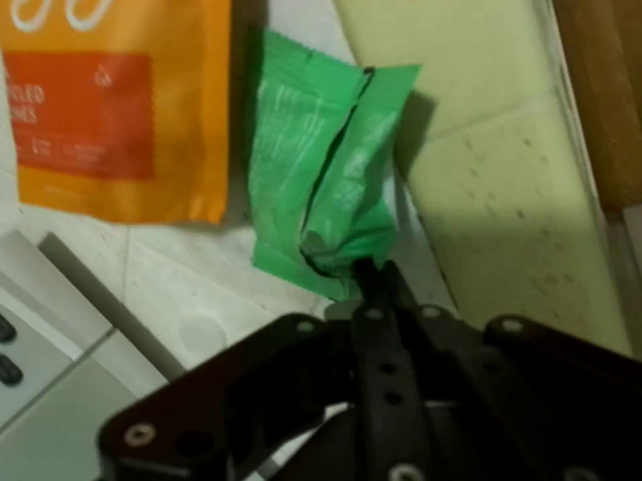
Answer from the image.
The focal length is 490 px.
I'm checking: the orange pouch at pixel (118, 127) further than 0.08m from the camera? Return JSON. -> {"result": true}
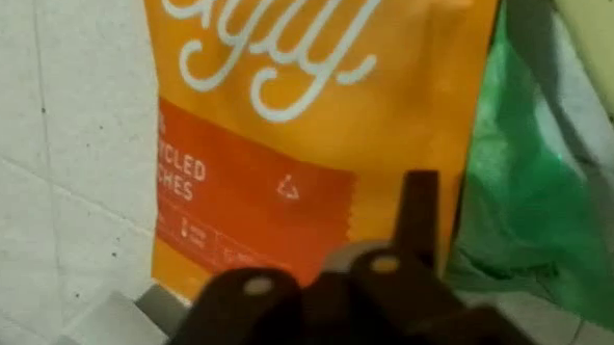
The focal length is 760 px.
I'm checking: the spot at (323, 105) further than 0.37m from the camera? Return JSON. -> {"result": false}
